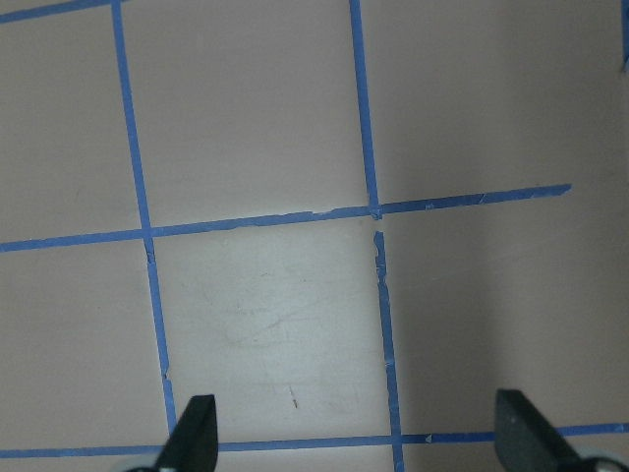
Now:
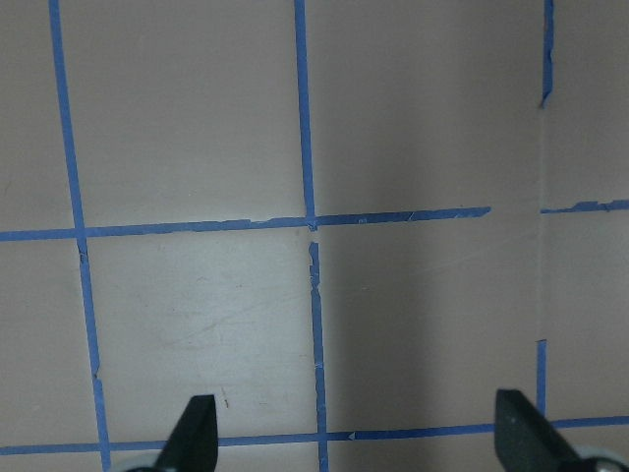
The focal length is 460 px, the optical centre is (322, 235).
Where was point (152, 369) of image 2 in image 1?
[220, 368]
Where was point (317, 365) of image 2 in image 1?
[388, 362]
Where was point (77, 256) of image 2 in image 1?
[144, 256]
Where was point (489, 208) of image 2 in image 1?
[570, 186]
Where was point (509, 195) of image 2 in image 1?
[592, 169]
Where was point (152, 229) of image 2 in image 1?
[215, 226]
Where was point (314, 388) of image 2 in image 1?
[385, 387]
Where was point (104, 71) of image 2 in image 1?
[165, 72]
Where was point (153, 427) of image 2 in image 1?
[222, 428]
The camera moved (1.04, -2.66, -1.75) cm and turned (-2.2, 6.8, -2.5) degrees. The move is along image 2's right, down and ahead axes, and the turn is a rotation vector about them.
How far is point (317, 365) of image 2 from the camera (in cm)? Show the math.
Match in image 1: (388, 362)
Lens distortion: small
Without the rotation = (388, 362) rotated by (2.2, -6.8, 2.5) degrees = (328, 344)
Disparity in y = 344 - 365 = -21 px
Pixels from centre = 344 - 235 = 109 px
Depth = (focal length · move down - pixels from centre · move ahead) / disparity = (460 · (-2.66) - 109 · (-1.75)) / (-21) = (-1223.6 - (-190.75)) / (-21) = -1032.85 / (-21) = 49.2 cm
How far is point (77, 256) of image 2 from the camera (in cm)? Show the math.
Match in image 1: (144, 256)
Lens distortion: small
Without the rotation = (144, 256) rotated by (2.2, -6.8, 2.5) degrees = (78, 230)
Disparity in y = 230 - 256 = -26 px
Pixels from centre = 230 - 235 = -5 px
Depth = (focal length · move down - pixels from centre · move ahead) / disparity = (460 · (-2.66) - (-5) · (-1.75)) / (-26) = (-1223.6 - 8.75) / (-26) = -1232.35 / (-26) = 47.4 cm
